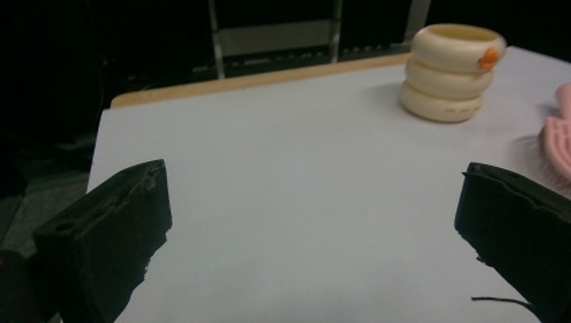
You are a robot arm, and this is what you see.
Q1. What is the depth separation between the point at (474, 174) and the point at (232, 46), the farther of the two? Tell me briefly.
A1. Estimated 162.4 cm.

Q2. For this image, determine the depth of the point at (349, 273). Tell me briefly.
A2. Its depth is about 20.6 cm.

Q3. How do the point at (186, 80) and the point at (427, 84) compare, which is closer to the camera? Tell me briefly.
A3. The closer one is the point at (427, 84).

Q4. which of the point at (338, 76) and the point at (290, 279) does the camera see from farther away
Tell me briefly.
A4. The point at (338, 76) sits farther back.

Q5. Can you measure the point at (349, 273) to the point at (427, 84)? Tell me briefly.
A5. My estimate is 26.2 cm.

